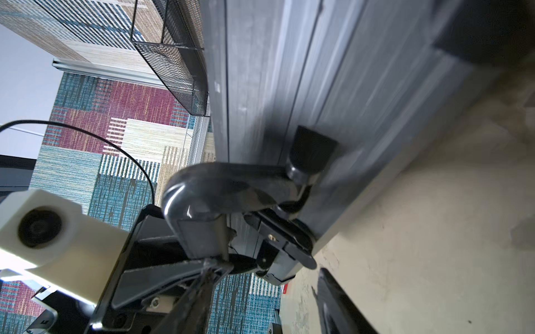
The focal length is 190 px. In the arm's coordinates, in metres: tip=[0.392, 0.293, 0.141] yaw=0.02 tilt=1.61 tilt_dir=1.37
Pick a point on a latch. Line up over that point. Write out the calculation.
Latch: at (282, 241)
Where the gripper would land: (502, 311)
Offset right in the picture ≈ 0.000 m
Offset up in the picture ≈ 0.029 m
Picture right, in the arm's axes = (cos(yaw), sin(yaw)) = (cos(0.02), sin(0.02)) = (1.000, 0.020)
Picture up, in the arm's axes = (-sin(yaw), cos(yaw)) = (-0.020, 1.000)
Move = offset right × picture right + offset up × picture up = 0.000 × (1.000, 0.020) + 0.029 × (-0.020, 1.000) = (-0.001, 0.029) m
Target = tip + move = (0.392, 0.293) + (-0.001, 0.029) = (0.391, 0.322) m
Distance to move = √((-0.001)² + 0.029²) = 0.029 m
Lined up before moving (within 0.02 m)? 0.029 ≥ 0.02, so no
